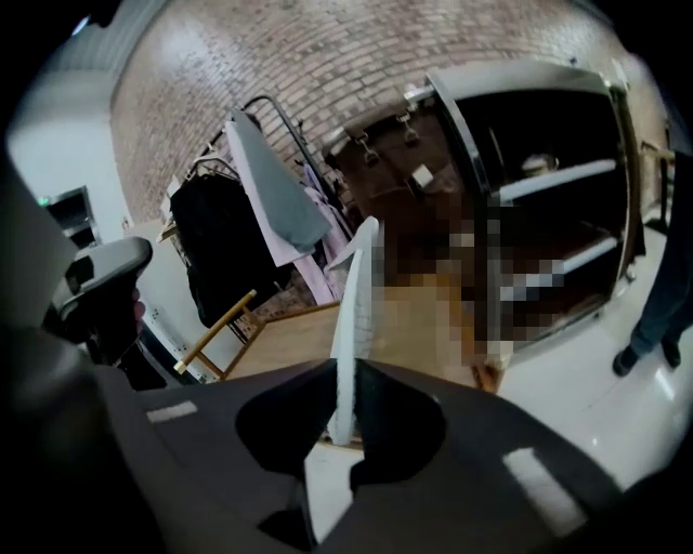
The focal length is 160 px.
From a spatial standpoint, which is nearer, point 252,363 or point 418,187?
point 418,187

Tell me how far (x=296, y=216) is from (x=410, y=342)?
37.4 cm

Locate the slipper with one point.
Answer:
[353,314]

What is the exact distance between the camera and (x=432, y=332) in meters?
0.239

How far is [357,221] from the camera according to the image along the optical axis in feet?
2.655

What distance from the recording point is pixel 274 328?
0.520 m

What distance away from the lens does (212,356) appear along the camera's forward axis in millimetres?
1083

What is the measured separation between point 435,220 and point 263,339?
1.998 ft

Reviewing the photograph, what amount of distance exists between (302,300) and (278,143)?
0.980 meters

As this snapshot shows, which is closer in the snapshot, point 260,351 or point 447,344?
point 447,344

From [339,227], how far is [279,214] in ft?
0.640

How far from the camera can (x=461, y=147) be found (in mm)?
262

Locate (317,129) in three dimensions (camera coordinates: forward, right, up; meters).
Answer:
(0.629, -0.146, 0.711)

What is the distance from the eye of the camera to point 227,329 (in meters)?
1.274

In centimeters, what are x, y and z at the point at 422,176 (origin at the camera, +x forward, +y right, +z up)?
(28.8, 15.3, 20.3)

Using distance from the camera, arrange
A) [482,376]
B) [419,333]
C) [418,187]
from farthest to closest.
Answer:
[418,187]
[419,333]
[482,376]

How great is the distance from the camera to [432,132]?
275 mm

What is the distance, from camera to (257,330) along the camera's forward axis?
0.541 m
